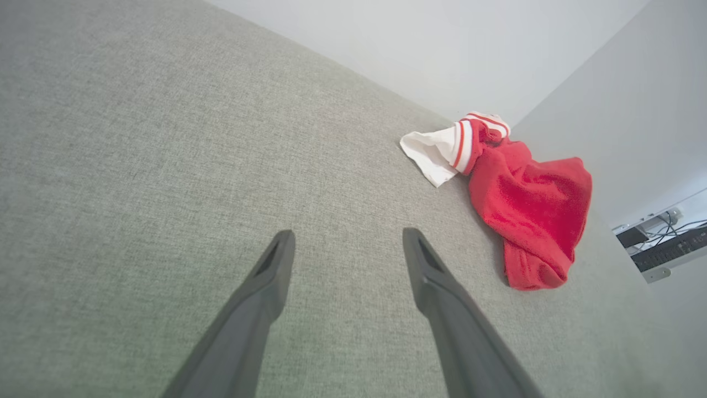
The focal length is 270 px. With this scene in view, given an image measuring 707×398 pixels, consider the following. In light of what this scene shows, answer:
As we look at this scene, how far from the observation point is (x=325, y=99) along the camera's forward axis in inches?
11.28

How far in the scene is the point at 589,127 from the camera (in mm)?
750

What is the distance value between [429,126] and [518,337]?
0.789ft

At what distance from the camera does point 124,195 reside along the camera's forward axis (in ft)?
0.504

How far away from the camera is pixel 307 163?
0.718ft

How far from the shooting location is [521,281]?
231 millimetres

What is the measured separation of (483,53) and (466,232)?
1.654 feet

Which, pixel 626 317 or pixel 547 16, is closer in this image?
pixel 626 317

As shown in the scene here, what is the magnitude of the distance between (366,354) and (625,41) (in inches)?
33.48

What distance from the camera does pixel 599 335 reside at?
0.827 ft

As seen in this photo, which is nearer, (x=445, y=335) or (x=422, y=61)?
(x=445, y=335)

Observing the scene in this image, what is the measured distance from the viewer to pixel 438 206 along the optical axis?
25.2 centimetres

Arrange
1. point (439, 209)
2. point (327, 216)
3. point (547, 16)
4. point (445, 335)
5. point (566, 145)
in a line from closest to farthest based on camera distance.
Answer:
point (445, 335) → point (327, 216) → point (439, 209) → point (547, 16) → point (566, 145)

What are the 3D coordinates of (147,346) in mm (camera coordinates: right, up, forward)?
(-98, -75, 125)

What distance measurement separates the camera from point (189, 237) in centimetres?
15.6

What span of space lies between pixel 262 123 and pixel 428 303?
19.9cm

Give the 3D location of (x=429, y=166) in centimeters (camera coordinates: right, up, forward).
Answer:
(8.1, 2.4, 28.3)

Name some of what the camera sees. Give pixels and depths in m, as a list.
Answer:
- garment [524,193]: 0.258 m
